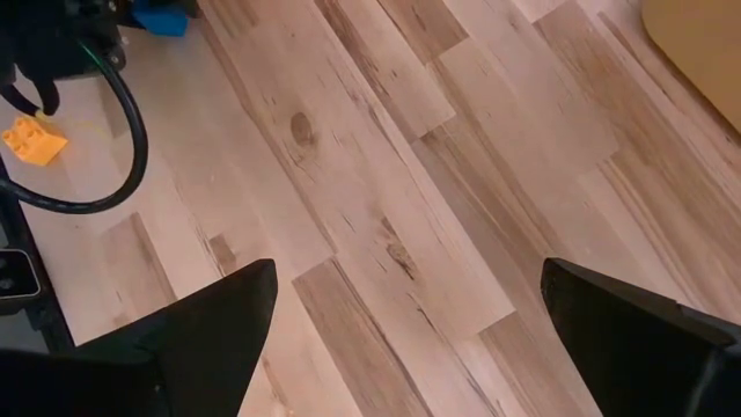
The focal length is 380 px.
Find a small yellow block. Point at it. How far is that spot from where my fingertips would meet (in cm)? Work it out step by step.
Where the fingertips would meet: at (414, 273), depth: about 10.9 cm
Small yellow block: at (35, 139), depth: about 31.7 cm
Forward = object depth - fingertip depth = 31.7 - 10.9 = 20.8 cm
Right of the fingertips: about -30.3 cm
Down from the fingertips: about -7.8 cm
Total distance = sqrt(forward^2 + right^2 + down^2) = sqrt(20.8^2 + (-30.3)^2 + (-7.8)^2) = 37.6 cm
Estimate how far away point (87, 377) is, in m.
0.046
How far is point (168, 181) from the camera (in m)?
0.314
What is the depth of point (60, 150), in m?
0.333
